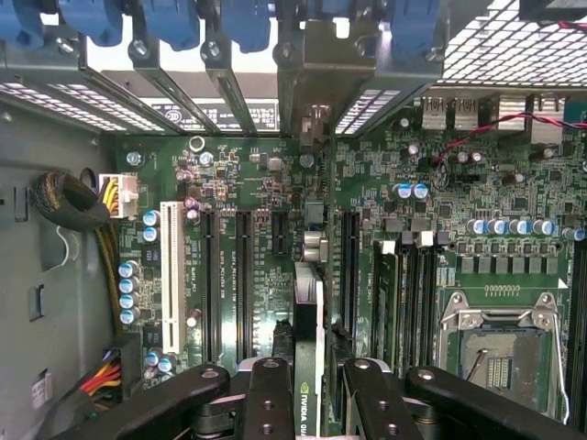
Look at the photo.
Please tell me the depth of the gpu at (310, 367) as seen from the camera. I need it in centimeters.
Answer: About 13 cm
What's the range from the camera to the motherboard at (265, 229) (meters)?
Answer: About 0.21 m
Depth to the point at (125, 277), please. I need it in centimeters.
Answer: About 21 cm
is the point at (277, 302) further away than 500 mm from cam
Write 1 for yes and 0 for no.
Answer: 0
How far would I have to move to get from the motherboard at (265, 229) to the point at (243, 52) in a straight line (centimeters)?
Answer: About 13 cm
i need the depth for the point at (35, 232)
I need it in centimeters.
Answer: About 15 cm
